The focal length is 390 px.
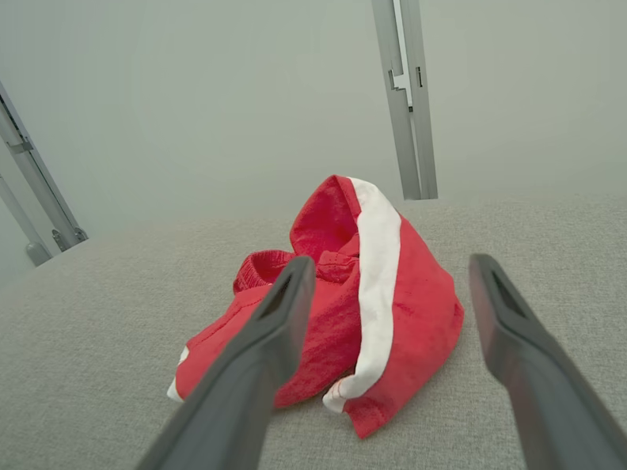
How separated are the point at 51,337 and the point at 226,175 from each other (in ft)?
2.048

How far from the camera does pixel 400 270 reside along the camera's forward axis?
0.250 meters

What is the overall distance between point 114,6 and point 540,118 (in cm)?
89.9

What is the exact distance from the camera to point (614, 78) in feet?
1.883

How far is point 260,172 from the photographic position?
947 mm

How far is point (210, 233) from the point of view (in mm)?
556

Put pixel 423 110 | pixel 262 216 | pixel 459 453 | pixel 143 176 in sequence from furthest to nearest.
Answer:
pixel 143 176
pixel 423 110
pixel 262 216
pixel 459 453

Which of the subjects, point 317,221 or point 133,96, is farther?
point 133,96

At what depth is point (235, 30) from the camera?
0.806 metres

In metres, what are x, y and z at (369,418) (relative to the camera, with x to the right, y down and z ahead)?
(0.032, 0.104, 0.219)

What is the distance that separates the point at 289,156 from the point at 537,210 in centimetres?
60.5

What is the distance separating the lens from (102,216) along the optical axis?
122.8 cm

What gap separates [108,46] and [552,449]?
1.108 metres

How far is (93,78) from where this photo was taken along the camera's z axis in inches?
39.21

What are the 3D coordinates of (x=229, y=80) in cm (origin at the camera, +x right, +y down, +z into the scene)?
(-17.3, -32.8, 86.3)

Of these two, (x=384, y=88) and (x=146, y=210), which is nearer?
(x=384, y=88)

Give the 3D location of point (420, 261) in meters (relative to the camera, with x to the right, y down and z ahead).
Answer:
(0.073, 0.018, 0.258)

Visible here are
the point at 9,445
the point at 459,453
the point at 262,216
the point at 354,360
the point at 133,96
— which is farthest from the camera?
the point at 133,96

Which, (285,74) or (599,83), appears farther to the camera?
(285,74)

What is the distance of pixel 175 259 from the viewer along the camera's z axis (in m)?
0.501

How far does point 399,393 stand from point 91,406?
238 mm

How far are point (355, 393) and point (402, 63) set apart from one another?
2.164ft

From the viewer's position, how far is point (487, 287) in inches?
3.46
